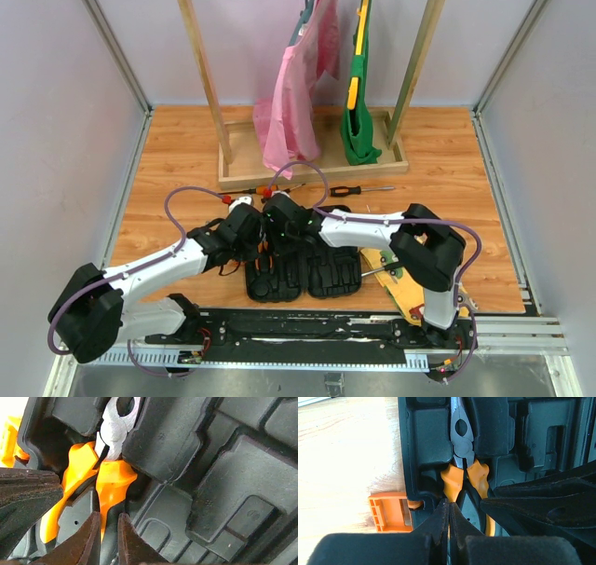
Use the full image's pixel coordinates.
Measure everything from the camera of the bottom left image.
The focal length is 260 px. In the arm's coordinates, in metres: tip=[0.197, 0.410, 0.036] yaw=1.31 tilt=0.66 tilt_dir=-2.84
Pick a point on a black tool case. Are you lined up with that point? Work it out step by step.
Black tool case: at (241, 475)
Where the gripper would land if lowered vertically: (110, 520)
Error right in the picture ≈ 0.065 m
Error up in the picture ≈ 0.035 m
Picture right, in the arm's axes = (cos(yaw), sin(yaw)) = (cos(1.31), sin(1.31)) = (0.258, 0.966)
Picture up, in the arm's axes = (-sin(yaw), cos(yaw)) = (-0.966, 0.258)
Move = error right * picture right + error up * picture up = 0.065 * (0.258, 0.966) + 0.035 * (-0.966, 0.258) = (-0.017, 0.072) m
Target = tip + move = (0.197, 0.410) + (-0.017, 0.072) = (0.180, 0.482) m
Distance to move = sqrt((-0.017)^2 + 0.072^2) = 0.074 m
Lined up (within 0.02 m)? 0.074 >= 0.02, so no
